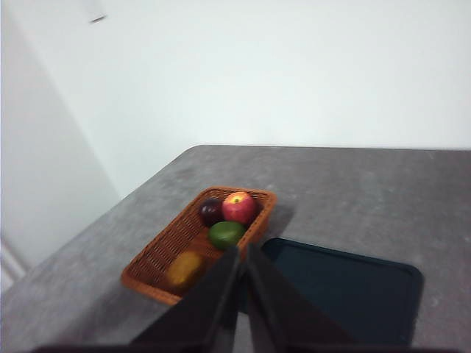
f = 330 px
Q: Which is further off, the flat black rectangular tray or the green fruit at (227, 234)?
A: green fruit
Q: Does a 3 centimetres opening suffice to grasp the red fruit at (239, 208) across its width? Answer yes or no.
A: no
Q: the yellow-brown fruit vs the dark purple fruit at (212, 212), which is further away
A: dark purple fruit
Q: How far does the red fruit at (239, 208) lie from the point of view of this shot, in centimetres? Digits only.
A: 63.8
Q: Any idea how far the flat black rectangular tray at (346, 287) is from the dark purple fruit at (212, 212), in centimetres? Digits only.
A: 29.1
